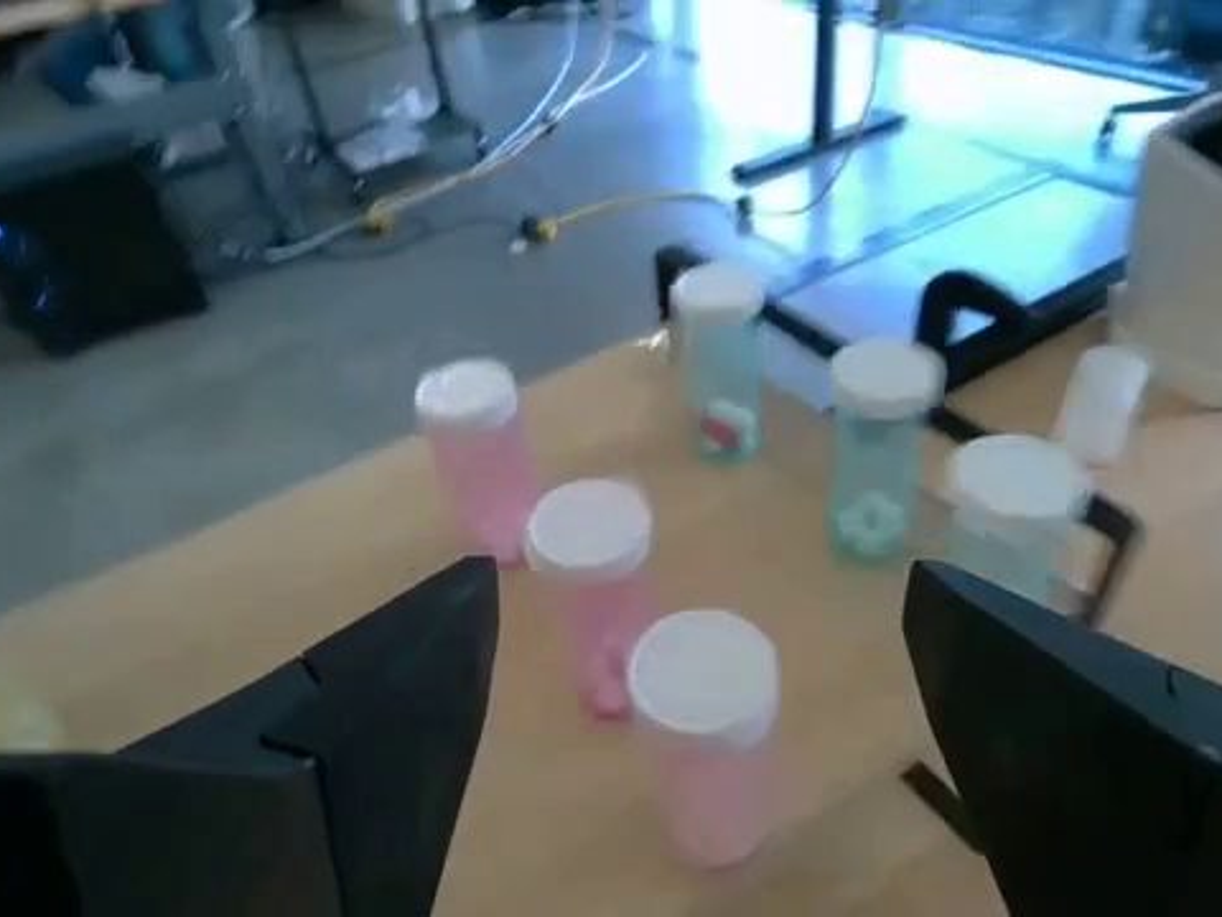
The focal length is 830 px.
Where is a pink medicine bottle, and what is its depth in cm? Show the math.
Pixel: (693, 727)
Opposite edges: (642, 738), (770, 738)
Size in the image = 770 − 642 = 128 px
True size ≈ 2.2 cm
Distance = focal length × true size ÷ size in the image = 830 × 2.2 ÷ 128 = 14.3 cm
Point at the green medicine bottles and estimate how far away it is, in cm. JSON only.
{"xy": [874, 459], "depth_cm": 21.7}
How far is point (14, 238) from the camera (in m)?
2.271
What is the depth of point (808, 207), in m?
2.657
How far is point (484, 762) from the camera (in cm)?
20.6
